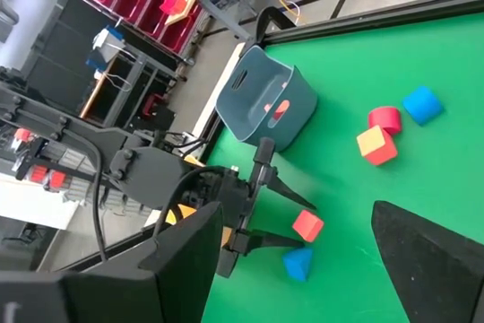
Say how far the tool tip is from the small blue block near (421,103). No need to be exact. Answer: Around 266mm.
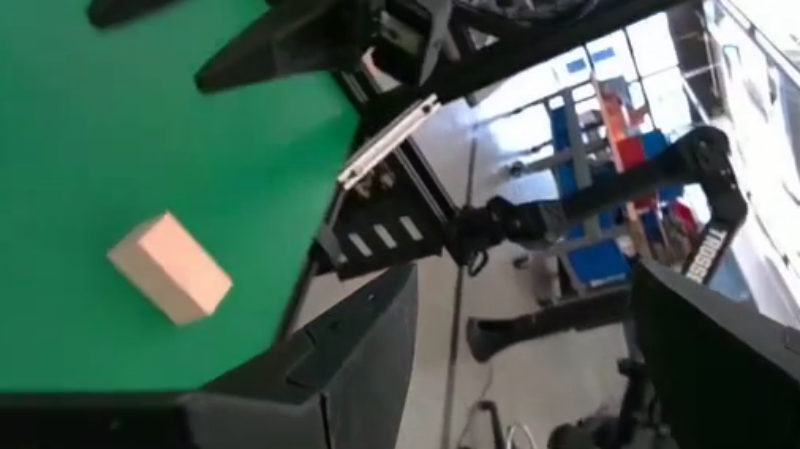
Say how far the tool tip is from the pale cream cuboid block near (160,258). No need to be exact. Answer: Around 260mm.
